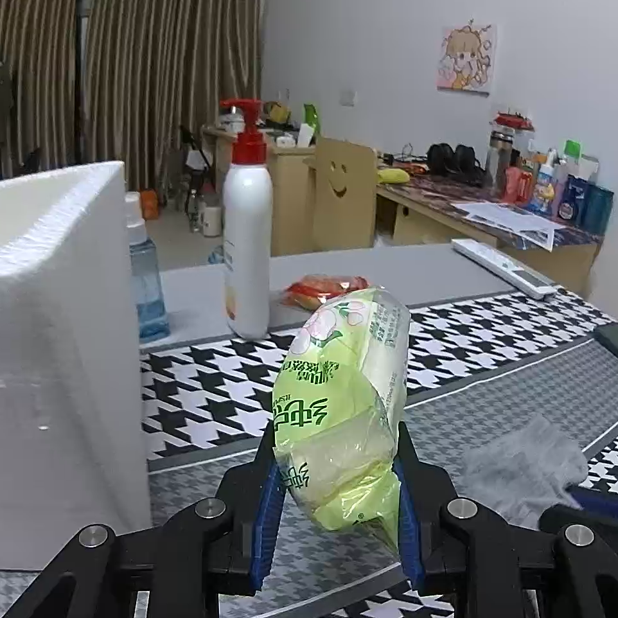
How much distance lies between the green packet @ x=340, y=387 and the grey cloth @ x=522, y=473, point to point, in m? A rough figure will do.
About 0.11 m.

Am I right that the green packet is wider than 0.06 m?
No.

